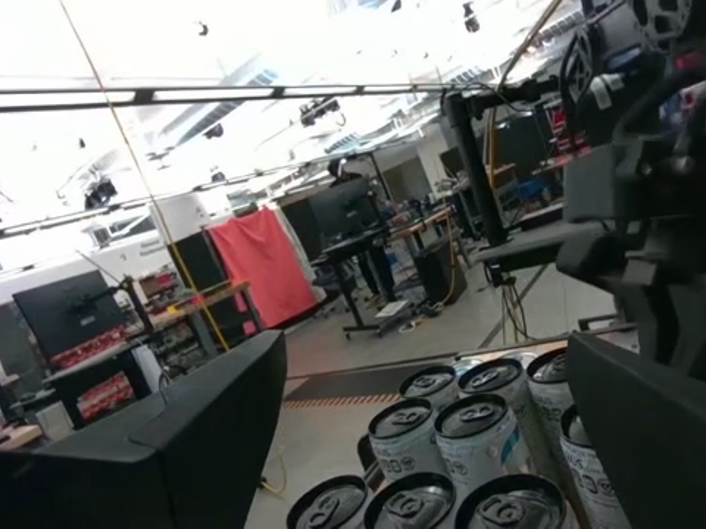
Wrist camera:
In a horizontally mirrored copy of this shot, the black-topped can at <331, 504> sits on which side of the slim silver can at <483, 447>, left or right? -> Right.
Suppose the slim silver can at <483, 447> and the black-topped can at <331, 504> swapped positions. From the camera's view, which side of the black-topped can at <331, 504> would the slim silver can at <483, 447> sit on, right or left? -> Left.
